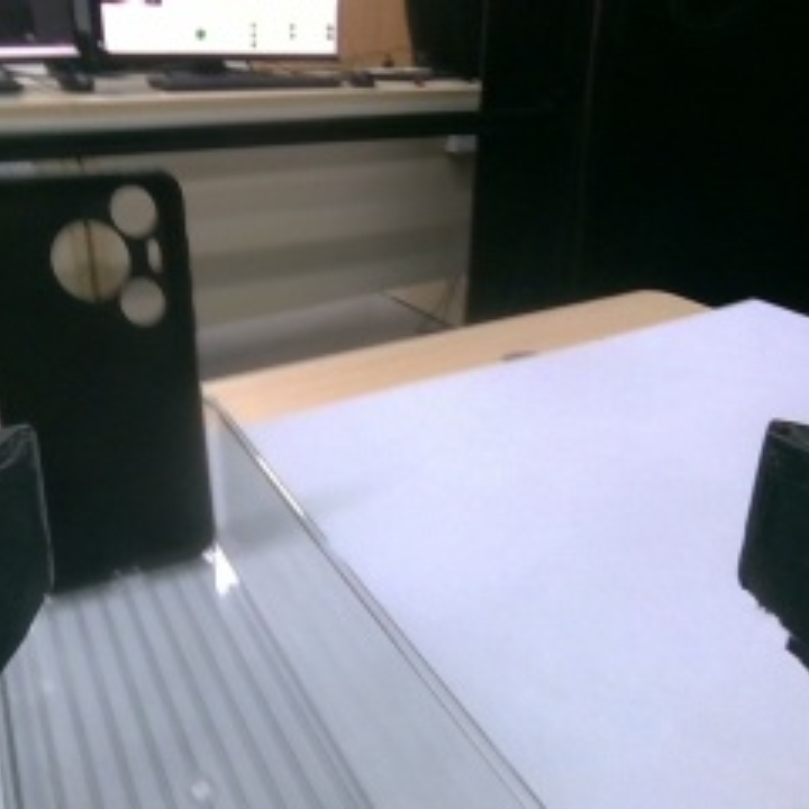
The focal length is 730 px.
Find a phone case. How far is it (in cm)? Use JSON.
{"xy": [85, 396], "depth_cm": 28.9}
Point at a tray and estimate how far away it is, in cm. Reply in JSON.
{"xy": [180, 692], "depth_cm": 26.4}
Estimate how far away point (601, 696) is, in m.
0.27
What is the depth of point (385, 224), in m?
1.89
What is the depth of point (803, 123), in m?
1.08
